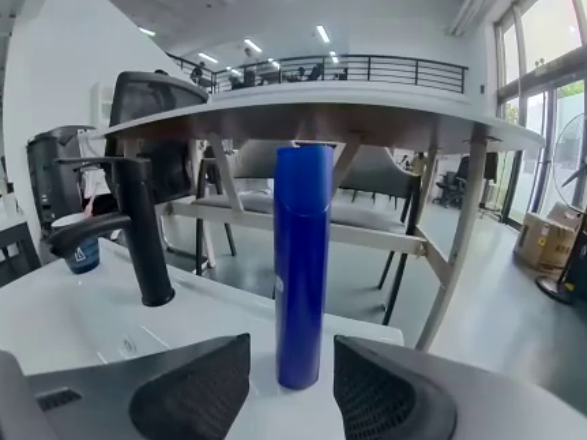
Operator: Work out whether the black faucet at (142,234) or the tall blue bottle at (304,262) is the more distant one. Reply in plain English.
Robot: For the black faucet at (142,234) versus the tall blue bottle at (304,262), the deeper object is the black faucet.
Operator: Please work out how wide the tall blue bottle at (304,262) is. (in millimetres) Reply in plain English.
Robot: The tall blue bottle at (304,262) measures 28 millimetres across.
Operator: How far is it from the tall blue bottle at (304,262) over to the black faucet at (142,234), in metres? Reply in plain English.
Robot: A straight line from the tall blue bottle at (304,262) to the black faucet at (142,234) would be 0.191 metres long.
